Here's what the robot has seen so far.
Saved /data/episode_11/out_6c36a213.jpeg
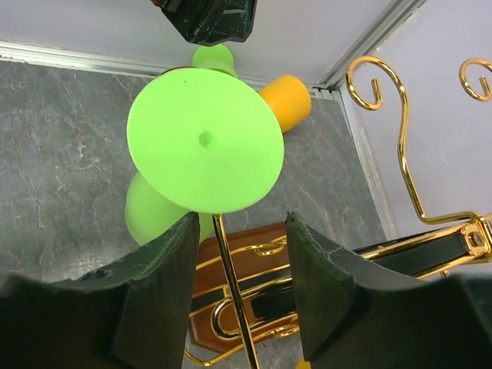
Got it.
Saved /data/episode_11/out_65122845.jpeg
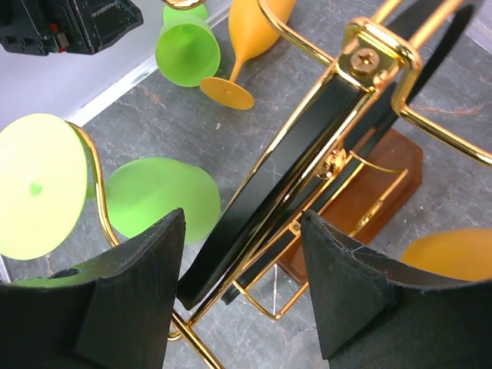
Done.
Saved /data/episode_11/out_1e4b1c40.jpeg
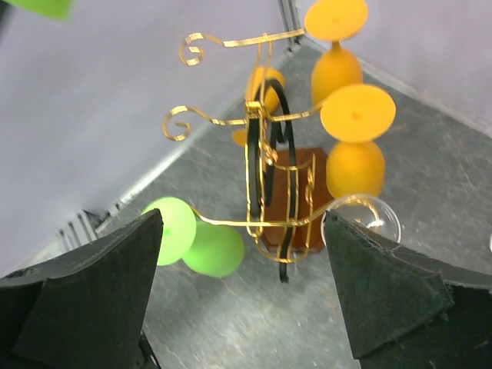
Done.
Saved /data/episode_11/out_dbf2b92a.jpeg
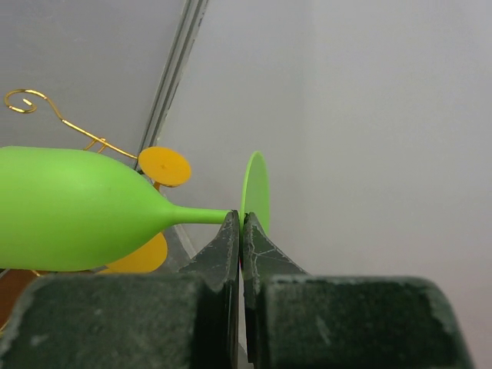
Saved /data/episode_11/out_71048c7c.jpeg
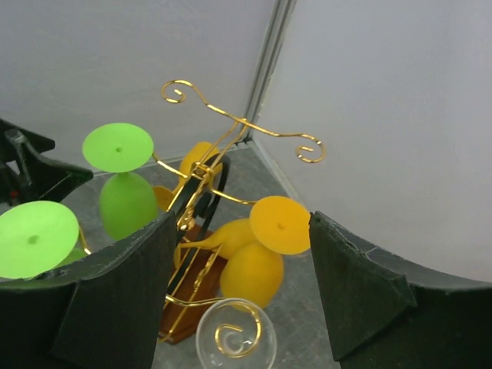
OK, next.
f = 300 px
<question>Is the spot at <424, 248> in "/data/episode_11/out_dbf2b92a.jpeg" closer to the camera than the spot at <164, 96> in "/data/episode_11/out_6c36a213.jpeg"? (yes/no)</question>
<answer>no</answer>
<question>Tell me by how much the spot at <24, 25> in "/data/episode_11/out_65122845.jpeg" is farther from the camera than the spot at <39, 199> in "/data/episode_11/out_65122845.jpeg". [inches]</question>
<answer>2.6 inches</answer>
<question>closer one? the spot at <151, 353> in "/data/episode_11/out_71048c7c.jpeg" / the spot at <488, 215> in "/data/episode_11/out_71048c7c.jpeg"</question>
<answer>the spot at <151, 353> in "/data/episode_11/out_71048c7c.jpeg"</answer>
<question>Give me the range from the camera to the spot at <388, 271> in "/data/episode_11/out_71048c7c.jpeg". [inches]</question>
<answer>3.0 inches</answer>
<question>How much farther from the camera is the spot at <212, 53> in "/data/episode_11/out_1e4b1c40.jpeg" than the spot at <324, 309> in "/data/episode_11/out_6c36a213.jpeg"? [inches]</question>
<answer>24.9 inches</answer>
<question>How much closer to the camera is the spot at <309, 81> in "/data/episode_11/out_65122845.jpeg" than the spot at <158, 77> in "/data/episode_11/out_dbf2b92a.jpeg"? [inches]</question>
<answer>12.4 inches</answer>
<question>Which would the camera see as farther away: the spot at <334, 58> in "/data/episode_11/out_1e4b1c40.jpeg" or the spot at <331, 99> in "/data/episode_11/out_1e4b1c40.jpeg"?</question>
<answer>the spot at <334, 58> in "/data/episode_11/out_1e4b1c40.jpeg"</answer>
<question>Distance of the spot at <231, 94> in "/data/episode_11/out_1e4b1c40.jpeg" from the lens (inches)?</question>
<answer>32.5 inches</answer>
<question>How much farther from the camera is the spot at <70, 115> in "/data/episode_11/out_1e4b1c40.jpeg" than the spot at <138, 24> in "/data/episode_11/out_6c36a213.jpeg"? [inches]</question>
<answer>5.3 inches</answer>
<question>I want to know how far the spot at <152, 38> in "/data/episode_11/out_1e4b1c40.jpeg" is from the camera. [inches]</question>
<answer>23.9 inches</answer>
